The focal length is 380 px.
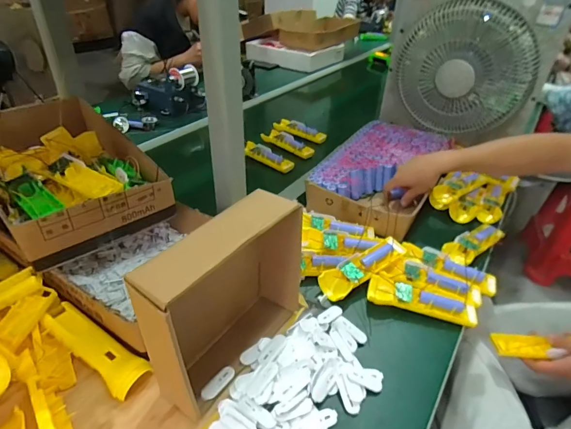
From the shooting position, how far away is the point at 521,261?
1753mm

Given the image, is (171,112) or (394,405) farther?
(171,112)

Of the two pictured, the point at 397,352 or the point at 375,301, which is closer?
the point at 397,352

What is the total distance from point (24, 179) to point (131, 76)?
3.261 ft

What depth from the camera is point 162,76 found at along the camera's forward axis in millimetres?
1236

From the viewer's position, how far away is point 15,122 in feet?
2.534

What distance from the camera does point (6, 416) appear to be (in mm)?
438

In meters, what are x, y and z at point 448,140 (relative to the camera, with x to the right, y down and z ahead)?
(0.415, -0.189, 0.965)

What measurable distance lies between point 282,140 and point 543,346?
742 millimetres

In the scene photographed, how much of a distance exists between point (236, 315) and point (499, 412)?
44.2cm

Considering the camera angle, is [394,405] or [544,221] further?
[544,221]

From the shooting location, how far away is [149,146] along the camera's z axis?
1.052 m

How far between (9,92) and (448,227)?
136.5 cm

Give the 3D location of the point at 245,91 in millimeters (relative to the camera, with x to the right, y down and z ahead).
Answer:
(-145, -441, 1360)

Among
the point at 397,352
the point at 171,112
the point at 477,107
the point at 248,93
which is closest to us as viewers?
the point at 397,352

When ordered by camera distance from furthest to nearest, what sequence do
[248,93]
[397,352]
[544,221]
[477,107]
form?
[544,221] → [248,93] → [477,107] → [397,352]

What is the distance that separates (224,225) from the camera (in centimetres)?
41.1

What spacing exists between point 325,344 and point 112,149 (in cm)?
56.3

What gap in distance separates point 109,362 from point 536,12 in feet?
3.255

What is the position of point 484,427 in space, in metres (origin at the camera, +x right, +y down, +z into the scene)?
(0.306, 0.327, 0.582)

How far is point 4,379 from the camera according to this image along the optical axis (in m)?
0.361

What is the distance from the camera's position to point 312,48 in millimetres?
1725

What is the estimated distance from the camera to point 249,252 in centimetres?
52.1
